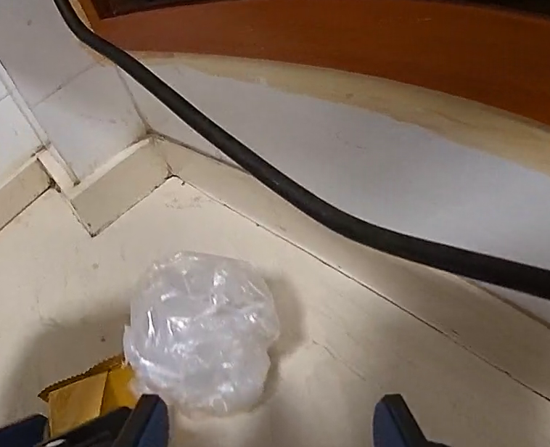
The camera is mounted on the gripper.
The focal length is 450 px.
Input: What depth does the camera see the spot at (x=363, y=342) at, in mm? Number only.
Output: 201
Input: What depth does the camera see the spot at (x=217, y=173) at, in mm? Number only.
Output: 296
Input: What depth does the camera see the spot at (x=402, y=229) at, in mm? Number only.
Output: 176
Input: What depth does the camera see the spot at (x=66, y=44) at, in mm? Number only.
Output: 285
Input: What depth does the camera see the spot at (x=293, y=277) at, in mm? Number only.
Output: 245
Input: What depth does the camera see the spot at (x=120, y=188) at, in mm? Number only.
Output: 346
